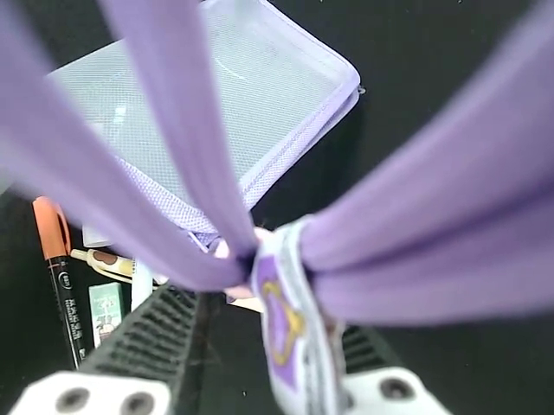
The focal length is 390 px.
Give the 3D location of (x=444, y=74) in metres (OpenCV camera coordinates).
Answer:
(0.137, -0.103, 0.312)

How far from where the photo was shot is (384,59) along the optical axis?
12.13 inches

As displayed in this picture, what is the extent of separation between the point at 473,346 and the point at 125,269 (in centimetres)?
23.9

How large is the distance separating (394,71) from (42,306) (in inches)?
11.66

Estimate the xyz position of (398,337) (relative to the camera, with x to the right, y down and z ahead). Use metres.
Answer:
(0.086, 0.090, 0.266)

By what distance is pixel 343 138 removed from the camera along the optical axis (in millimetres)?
292

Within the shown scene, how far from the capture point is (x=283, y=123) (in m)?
0.263

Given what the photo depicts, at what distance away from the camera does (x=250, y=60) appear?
281 mm

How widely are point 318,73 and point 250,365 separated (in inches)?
8.08

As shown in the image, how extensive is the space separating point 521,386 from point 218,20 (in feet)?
1.103

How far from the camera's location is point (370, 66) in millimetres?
305

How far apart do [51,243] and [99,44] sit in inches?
5.75

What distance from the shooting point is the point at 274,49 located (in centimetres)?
28.6

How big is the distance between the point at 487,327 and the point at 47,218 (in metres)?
0.304

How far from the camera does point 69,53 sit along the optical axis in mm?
279

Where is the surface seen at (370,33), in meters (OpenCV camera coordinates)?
(0.078, -0.136, 0.312)

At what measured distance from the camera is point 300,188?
0.918 ft

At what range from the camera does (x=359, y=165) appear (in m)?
0.288
